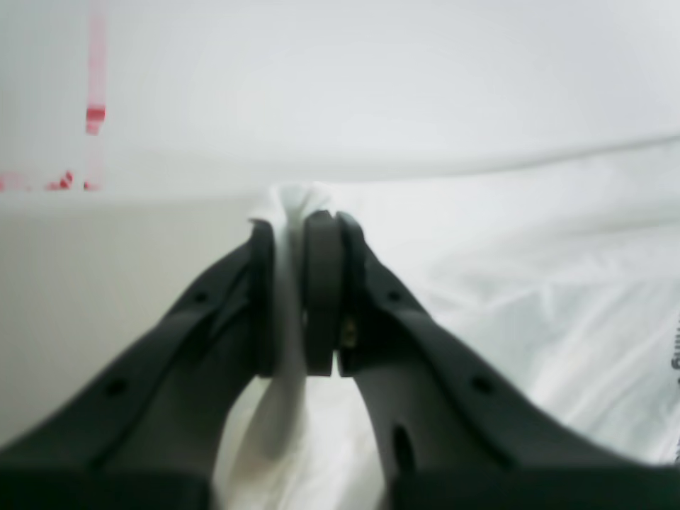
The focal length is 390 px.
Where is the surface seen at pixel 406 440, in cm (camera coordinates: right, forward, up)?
(1.3, 7.9, -3.8)

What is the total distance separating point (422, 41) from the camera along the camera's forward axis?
0.23m

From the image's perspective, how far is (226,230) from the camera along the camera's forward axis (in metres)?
0.20

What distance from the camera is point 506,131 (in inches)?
8.99

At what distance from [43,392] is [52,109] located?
14.7 cm

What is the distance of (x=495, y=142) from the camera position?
0.23 m

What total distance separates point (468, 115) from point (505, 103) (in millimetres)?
24

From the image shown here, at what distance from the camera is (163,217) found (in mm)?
194

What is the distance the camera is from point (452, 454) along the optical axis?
0.205 ft

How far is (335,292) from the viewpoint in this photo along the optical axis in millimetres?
98

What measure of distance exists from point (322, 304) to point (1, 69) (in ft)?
0.76

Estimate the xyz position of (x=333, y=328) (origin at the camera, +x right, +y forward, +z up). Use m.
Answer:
(-0.002, 0.100, -0.019)

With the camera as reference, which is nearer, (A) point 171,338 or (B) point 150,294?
(A) point 171,338

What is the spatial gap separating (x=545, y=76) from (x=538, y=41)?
0.075 feet

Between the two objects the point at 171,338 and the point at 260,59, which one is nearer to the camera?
the point at 171,338

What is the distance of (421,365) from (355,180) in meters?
0.15

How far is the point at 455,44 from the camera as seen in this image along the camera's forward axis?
9.21 inches

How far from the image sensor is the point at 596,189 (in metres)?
0.22

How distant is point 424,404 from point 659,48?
0.28 metres

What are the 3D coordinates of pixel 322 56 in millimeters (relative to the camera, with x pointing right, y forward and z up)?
(-10, 222, 114)

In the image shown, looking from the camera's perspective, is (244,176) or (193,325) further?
(244,176)
